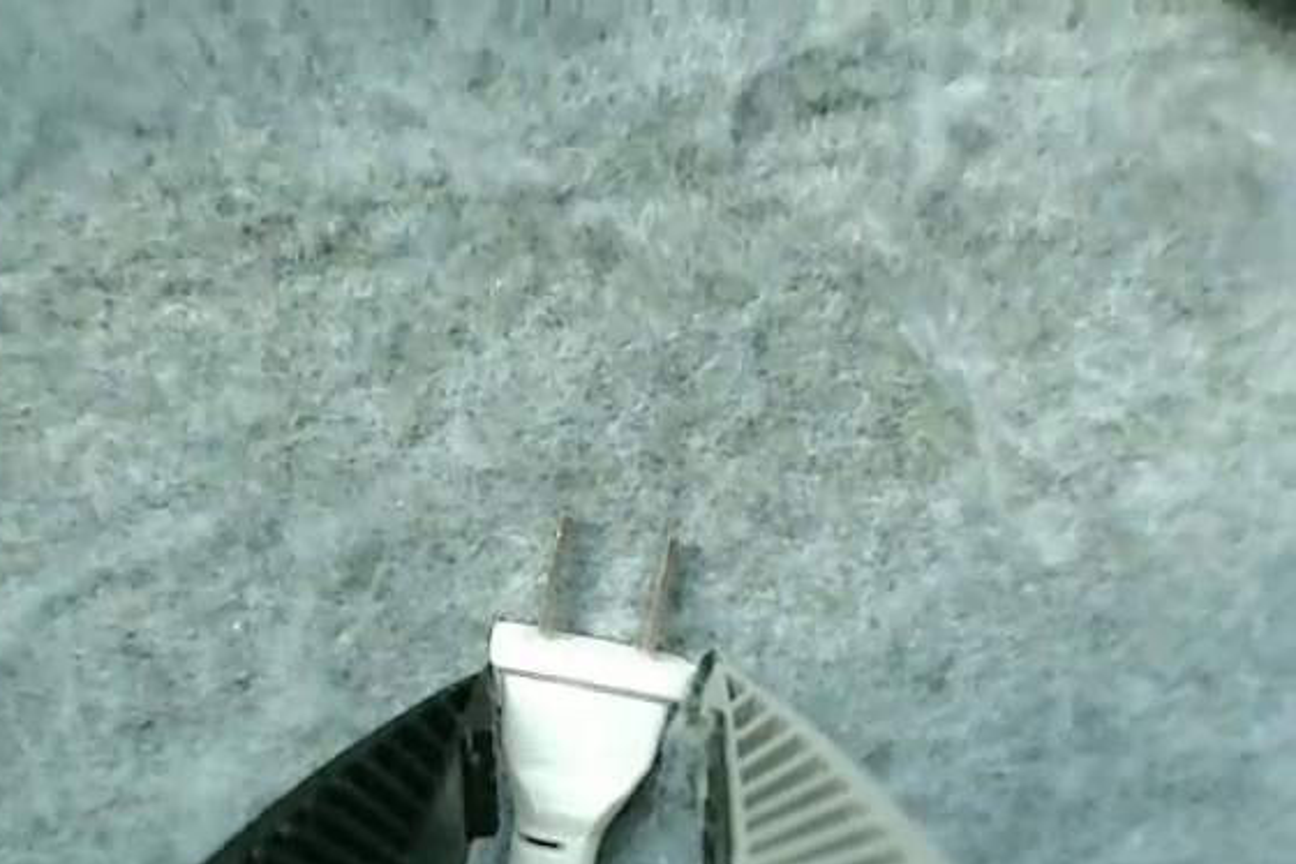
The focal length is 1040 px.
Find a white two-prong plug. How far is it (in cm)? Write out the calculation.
Location: (587, 751)
Endpoints: (499, 745), (659, 741)
Apparent size = √((659 − 499)² + (745 − 741)²) = 160 px
True size ≈ 1.9 cm
Distance = focal length × true size / apparent size = 1040 × 1.9 / 160 = 12.3 cm
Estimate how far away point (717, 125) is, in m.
0.120
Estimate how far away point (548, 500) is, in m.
0.125
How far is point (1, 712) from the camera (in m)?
0.128
